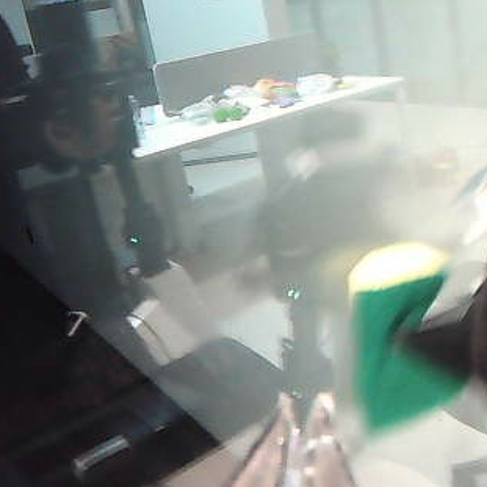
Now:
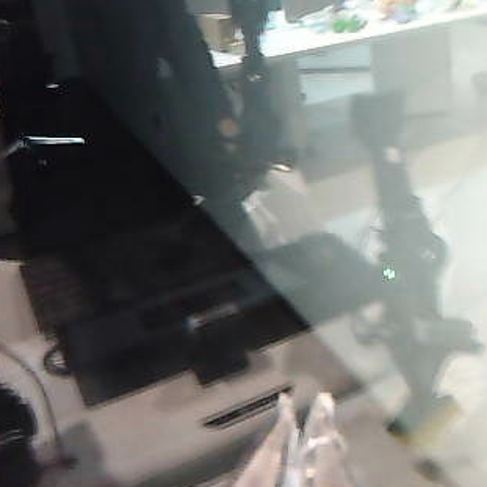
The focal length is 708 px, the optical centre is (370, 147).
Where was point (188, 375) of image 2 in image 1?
out of view
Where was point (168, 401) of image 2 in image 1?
out of view
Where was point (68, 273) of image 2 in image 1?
out of view
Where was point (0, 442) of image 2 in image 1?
out of view
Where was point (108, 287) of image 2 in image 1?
out of view
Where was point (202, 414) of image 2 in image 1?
out of view
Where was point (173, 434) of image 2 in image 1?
out of view
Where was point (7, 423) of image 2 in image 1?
out of view
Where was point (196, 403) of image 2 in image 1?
out of view
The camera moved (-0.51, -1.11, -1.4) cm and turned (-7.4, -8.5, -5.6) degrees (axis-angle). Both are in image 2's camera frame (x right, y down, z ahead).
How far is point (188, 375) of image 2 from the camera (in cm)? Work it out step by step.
Same point in image 1: out of view, so can't triangulate
Depth ≈ 114.9 cm
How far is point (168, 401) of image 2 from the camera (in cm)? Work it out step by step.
Same point in image 1: out of view, so can't triangulate
Depth ≈ 109.2 cm
